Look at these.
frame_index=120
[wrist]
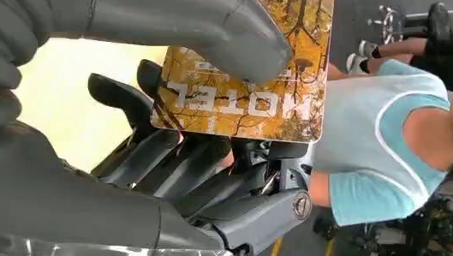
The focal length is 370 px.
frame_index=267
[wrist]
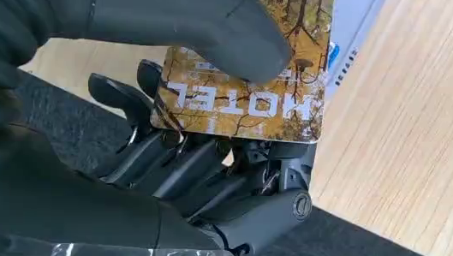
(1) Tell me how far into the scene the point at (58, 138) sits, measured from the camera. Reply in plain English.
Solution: Looking through the camera, the point at (58, 138) is about 98.3 cm away.
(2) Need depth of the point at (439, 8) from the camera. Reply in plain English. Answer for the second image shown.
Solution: The point at (439, 8) appears at a camera distance of 21.3 cm.
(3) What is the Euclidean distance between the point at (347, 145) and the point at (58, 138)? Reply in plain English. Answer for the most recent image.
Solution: The direct distance between the point at (347, 145) and the point at (58, 138) works out to 90.0 cm.
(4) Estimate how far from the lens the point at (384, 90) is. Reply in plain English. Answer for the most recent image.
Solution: The distance between the lens and the point at (384, 90) is 22.3 cm.
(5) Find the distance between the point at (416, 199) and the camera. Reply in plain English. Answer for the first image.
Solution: From the lens, the point at (416, 199) is about 70.6 cm away.
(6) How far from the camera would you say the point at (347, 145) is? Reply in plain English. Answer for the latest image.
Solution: The point at (347, 145) lies at roughly 23.0 cm from the camera.
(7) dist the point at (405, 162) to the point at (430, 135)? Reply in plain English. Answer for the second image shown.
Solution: Going straight from the point at (405, 162) to the point at (430, 135) covers 2.5 cm.
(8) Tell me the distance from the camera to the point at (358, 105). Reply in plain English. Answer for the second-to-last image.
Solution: Seen from the camera, the point at (358, 105) lies at a depth of 78.5 cm.
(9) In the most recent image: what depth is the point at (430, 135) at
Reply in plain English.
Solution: The depth at the point at (430, 135) is 22.9 cm.
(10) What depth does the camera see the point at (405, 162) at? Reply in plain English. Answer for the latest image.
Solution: From where the picture was taken, the point at (405, 162) is about 23.2 cm away.
